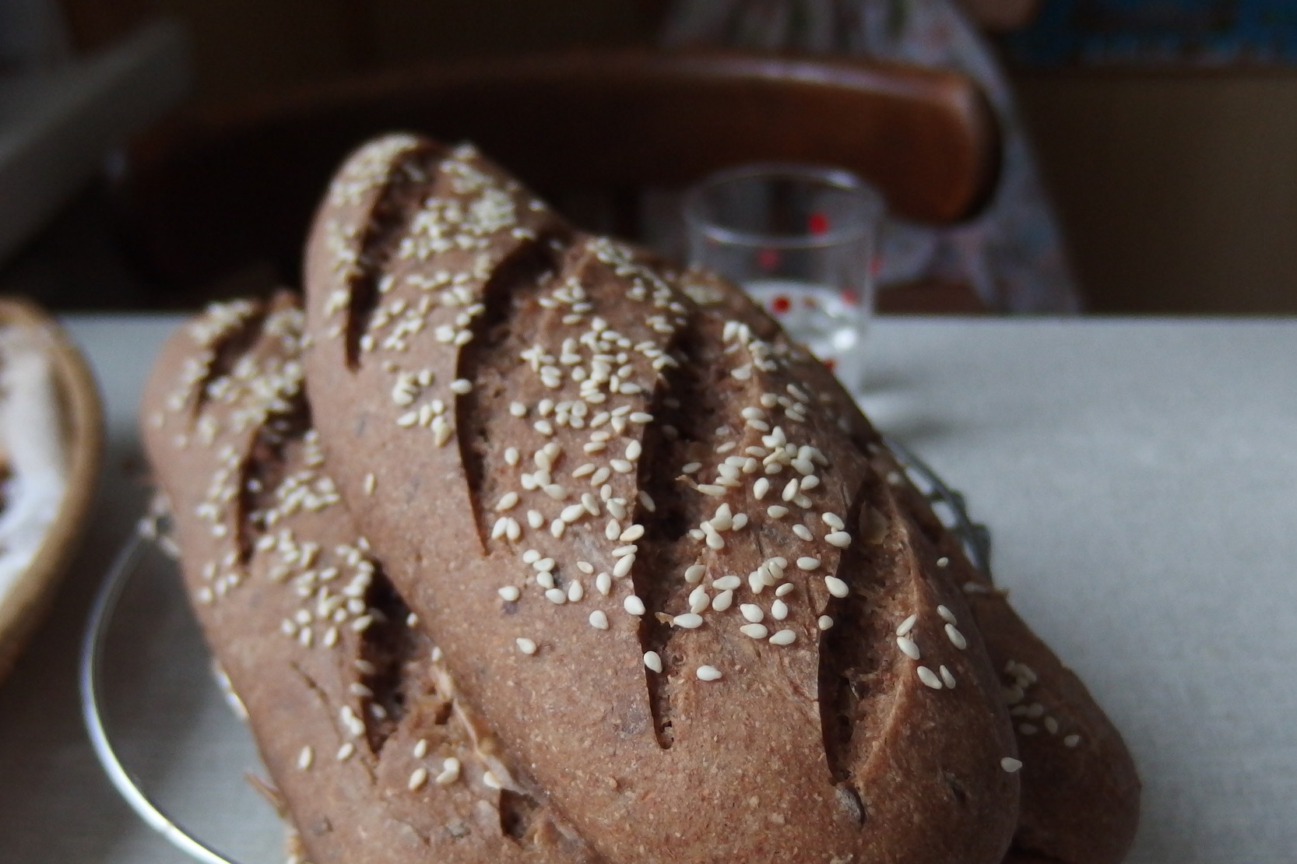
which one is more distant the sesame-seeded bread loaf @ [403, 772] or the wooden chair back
wooden chair back

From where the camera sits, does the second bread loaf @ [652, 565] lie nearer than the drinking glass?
Yes

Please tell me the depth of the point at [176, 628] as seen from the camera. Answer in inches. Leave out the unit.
18.3

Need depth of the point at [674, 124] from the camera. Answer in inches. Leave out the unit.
27.2

